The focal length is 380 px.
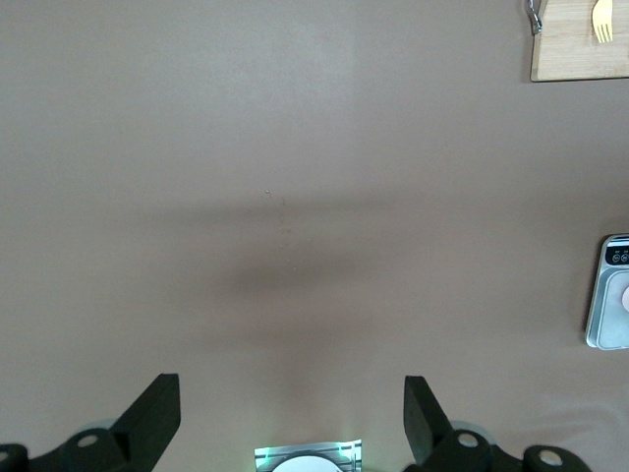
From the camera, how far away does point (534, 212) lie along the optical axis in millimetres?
589

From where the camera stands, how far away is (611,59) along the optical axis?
1.718ft

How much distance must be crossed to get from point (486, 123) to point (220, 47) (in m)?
0.378

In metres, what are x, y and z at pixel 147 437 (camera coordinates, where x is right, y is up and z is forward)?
(-0.055, -0.064, 0.123)

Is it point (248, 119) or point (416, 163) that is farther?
point (416, 163)

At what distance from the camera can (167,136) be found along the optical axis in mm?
510

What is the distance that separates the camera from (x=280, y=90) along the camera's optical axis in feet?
1.653

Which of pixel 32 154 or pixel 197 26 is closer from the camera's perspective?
pixel 197 26

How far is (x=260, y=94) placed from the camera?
0.504 meters

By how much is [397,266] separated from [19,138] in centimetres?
55.5

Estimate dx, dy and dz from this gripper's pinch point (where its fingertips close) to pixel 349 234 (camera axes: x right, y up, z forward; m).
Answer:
(0.058, 0.071, 0.410)

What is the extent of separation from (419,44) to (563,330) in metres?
0.539

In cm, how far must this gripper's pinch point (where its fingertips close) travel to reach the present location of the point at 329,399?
54.8

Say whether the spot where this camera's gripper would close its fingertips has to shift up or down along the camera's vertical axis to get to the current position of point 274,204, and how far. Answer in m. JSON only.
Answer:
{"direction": "up", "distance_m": 0.114}

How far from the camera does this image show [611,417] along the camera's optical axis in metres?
0.737

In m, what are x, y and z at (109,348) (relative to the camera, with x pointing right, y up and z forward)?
(-0.330, -0.172, 0.600)

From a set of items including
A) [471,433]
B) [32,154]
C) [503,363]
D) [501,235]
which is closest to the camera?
[471,433]

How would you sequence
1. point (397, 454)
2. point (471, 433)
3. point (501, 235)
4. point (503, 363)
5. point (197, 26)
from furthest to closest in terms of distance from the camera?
point (397, 454), point (503, 363), point (501, 235), point (197, 26), point (471, 433)

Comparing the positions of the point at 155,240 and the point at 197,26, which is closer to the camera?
the point at 197,26

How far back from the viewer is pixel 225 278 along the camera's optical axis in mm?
579

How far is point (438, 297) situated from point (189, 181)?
0.426 meters

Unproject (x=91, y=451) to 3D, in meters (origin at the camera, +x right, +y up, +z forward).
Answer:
(-0.059, -0.055, 0.099)

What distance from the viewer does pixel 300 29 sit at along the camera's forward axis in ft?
1.586

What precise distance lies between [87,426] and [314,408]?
387mm

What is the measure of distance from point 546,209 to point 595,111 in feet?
0.501

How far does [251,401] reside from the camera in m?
0.653

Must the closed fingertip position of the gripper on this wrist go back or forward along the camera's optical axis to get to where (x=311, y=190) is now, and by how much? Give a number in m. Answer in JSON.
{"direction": "forward", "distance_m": 0.385}
